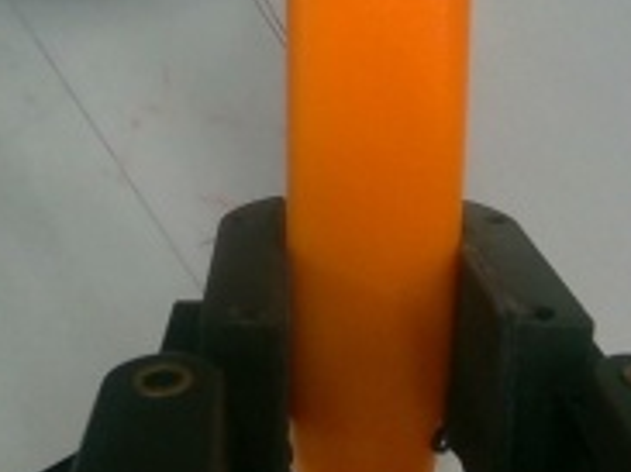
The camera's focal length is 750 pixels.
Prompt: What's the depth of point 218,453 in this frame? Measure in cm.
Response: Maybe 6.2cm.

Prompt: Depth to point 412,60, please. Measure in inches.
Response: Roughly 3.4in.

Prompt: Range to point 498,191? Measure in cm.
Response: Roughly 18.3cm.

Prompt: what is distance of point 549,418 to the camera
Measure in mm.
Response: Close to 78mm.

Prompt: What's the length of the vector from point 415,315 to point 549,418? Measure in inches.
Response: Roughly 0.8in in a straight line.

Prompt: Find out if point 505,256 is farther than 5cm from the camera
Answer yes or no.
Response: yes

